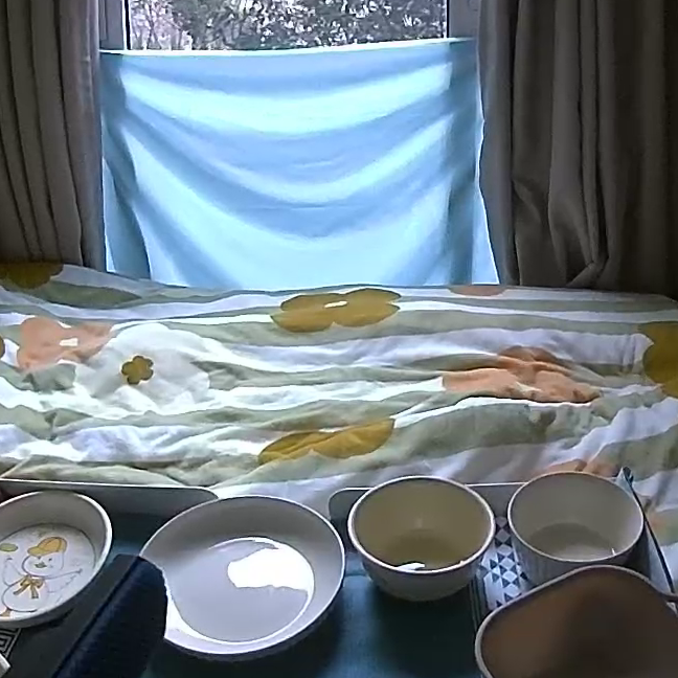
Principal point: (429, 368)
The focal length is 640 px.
### How is the small white cup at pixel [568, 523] positioned relative to the camera? Give its x, y, z in cm, where the axes are x right, y down, z forward.
(12.0, 12.8, 55.5)

